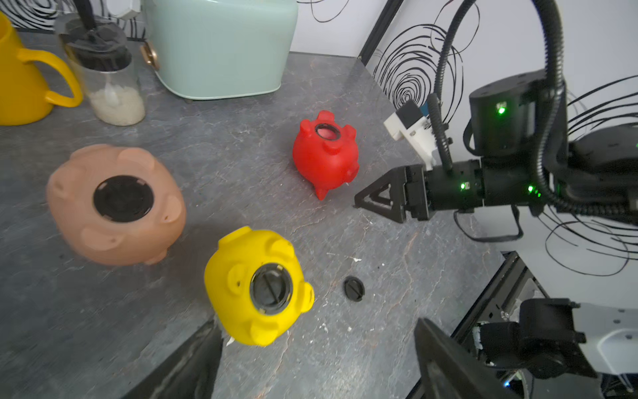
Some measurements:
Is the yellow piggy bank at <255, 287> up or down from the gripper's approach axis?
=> down
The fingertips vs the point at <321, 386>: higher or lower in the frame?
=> higher
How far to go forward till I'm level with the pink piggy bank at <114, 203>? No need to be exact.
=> about 12 cm
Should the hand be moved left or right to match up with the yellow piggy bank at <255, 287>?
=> left
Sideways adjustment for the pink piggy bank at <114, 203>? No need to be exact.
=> left 18 cm
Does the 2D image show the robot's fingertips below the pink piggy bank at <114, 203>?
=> yes
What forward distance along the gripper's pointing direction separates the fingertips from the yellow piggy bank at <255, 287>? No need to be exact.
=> about 10 cm
